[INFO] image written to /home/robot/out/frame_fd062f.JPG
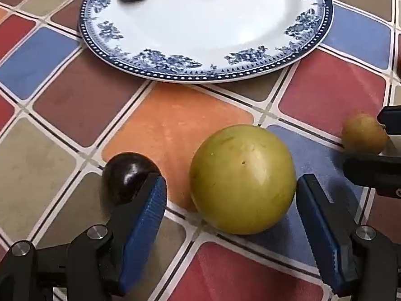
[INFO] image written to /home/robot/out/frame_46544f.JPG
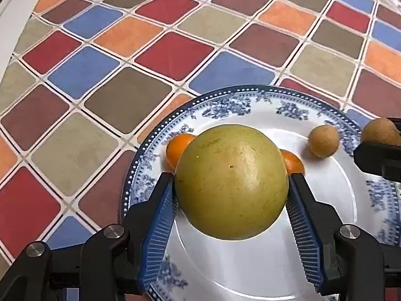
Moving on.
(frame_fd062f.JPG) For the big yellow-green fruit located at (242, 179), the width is 45 mm.
